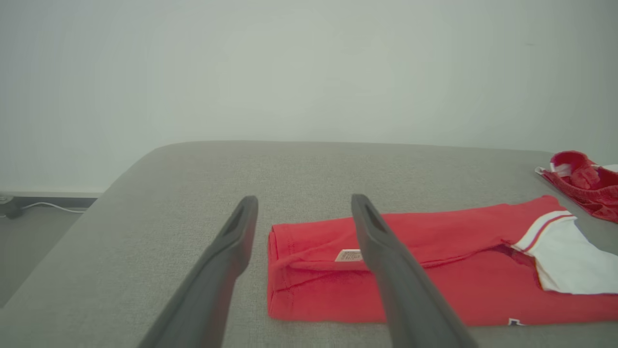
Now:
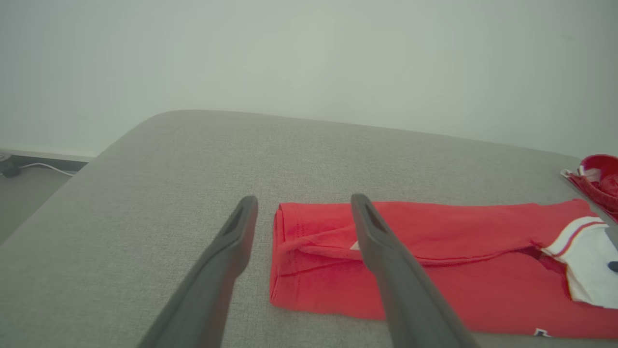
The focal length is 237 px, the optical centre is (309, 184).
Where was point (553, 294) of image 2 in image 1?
[525, 286]
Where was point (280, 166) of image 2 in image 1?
[271, 191]
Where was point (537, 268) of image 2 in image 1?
[508, 263]
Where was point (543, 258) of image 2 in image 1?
[515, 254]
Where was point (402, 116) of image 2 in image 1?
[385, 130]
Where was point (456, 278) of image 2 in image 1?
[433, 279]
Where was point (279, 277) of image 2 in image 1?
[275, 292]
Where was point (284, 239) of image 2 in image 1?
[277, 258]
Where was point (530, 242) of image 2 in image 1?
[500, 240]
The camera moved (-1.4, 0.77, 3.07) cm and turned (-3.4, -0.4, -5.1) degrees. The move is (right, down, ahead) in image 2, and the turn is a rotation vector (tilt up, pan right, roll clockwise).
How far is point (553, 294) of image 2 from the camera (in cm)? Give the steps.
In image 1: (525, 286)
Lens distortion: too large to triangulate
Estimated depth ~ 21.1 cm
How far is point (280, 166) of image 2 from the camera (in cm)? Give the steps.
In image 1: (271, 191)
Lens distortion: small
Corrected for the turn = (271, 191) rotated by (3.4, 0.4, 5.1) degrees = (273, 174)
Disparity in y = 174 - 166 = 8 px, too small to triangulate
Estimated depth ~ 32.5 cm
